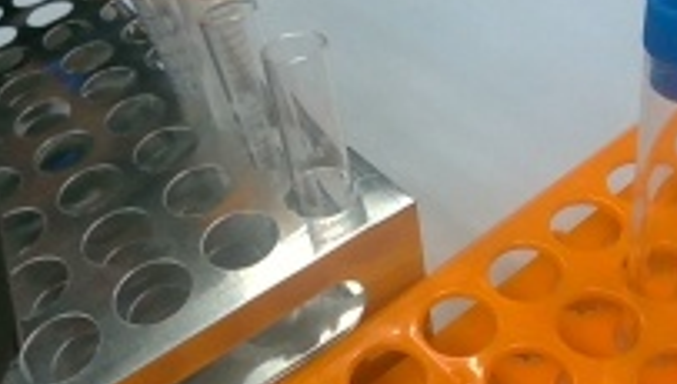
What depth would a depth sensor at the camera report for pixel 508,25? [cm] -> 35.0
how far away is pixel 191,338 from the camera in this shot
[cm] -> 15.4
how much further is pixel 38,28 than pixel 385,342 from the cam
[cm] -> 9.8
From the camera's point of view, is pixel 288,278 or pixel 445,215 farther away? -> pixel 445,215
